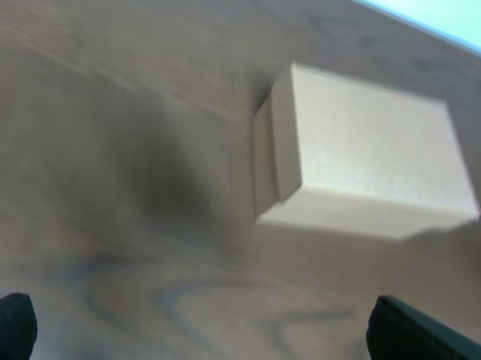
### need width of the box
8.5 inches

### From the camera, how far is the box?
12.9 inches

